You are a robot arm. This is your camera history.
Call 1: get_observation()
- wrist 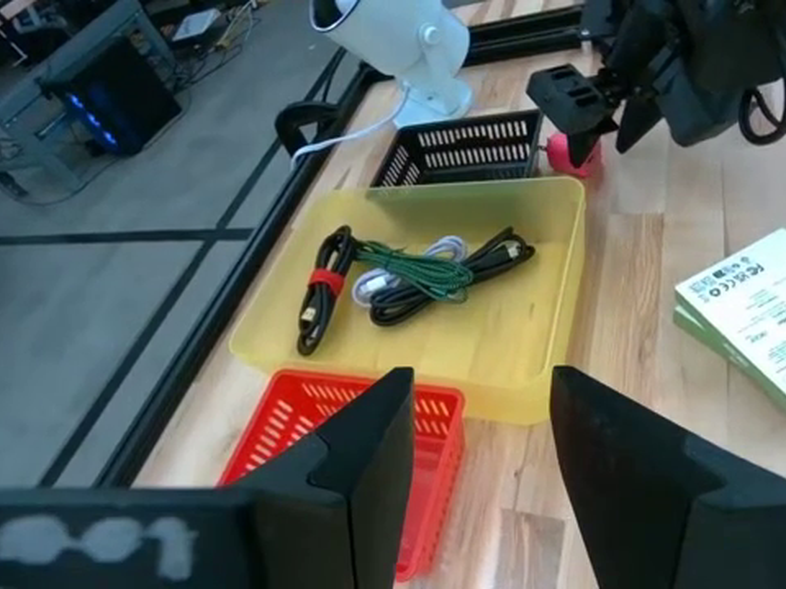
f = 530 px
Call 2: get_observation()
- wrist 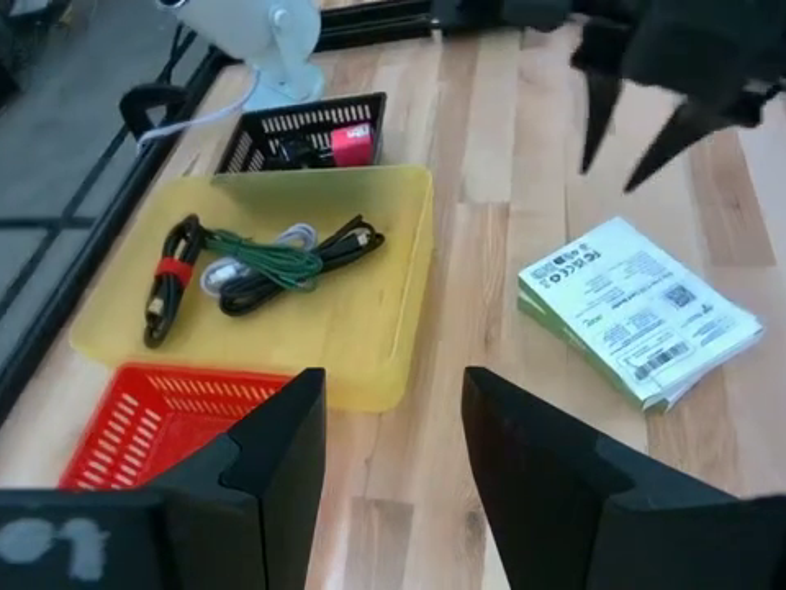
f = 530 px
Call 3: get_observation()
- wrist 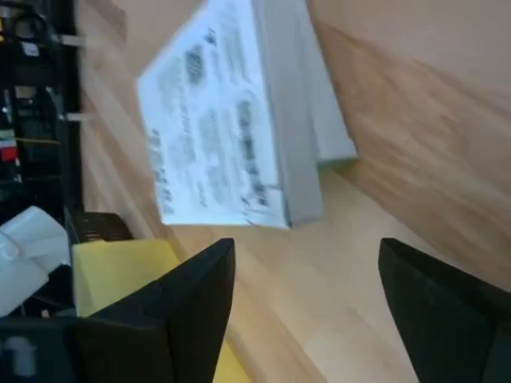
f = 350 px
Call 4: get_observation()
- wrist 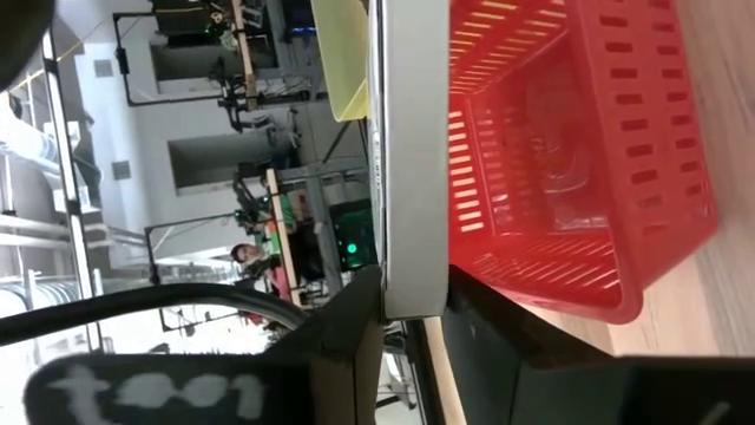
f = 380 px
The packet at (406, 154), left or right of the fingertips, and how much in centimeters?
left by 0.5 centimeters
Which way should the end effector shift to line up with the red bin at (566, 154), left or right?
right
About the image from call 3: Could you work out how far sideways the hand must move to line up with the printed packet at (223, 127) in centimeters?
left by 3.1 centimeters
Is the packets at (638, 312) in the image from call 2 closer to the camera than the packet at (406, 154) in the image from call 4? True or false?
false
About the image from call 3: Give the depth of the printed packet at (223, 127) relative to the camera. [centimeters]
12.7 centimeters
